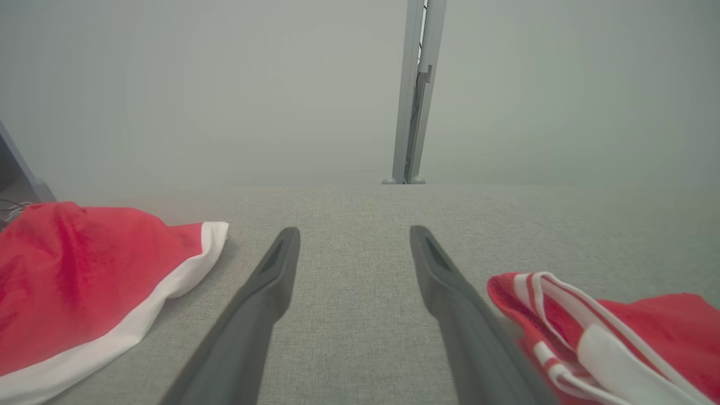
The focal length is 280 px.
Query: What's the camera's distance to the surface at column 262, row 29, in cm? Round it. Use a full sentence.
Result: The camera is separated from the surface at column 262, row 29 by 52 cm.
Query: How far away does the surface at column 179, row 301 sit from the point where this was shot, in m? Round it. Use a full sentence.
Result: Measured from the camera, the surface at column 179, row 301 is 0.22 m away.
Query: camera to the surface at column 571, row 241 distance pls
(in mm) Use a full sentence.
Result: The camera sees the surface at column 571, row 241 at a depth of 291 mm.
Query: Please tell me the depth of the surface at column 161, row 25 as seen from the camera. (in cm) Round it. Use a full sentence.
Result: The depth of the surface at column 161, row 25 is 51 cm.
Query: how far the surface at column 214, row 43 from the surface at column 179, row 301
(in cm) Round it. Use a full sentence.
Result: The segment joining the surface at column 214, row 43 and the surface at column 179, row 301 has a length of 53 cm.
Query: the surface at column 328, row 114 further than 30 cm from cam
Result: yes
